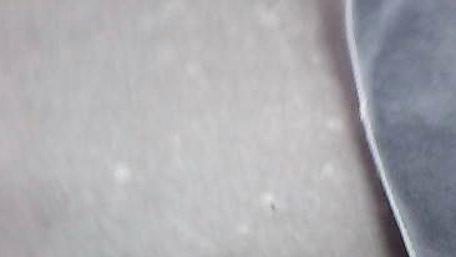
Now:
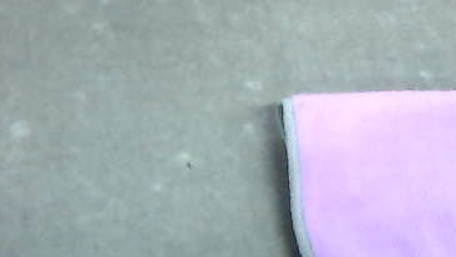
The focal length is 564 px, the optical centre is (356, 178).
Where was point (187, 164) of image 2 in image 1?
[271, 205]
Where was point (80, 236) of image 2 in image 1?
out of view
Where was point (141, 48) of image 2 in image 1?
[230, 88]
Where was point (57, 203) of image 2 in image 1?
[155, 244]
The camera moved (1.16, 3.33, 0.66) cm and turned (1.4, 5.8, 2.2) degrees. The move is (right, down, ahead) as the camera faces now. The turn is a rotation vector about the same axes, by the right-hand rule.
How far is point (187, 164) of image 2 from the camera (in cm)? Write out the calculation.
Same point in image 1: (271, 205)
Lens distortion: small
With the camera's turn undone = (271, 205) rotated by (-1.4, -5.8, -2.2) degrees = (213, 224)
Disparity in y = 224 − 164 = 60 px
Pixels from centre = 224 − 178 = 46 px
Depth = (focal length × move down − pixels from centre × move ahead) / disparity = (564 × 3.33 − 46 × 0.66) / 60 = (1878.12 − 30.36) / 60 = 1847.76 / 60 = 30.8 cm
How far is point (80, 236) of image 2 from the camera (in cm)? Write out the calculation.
Same point in image 1: out of view, so can't triangulate
Estimated depth ≈ 26.6 cm
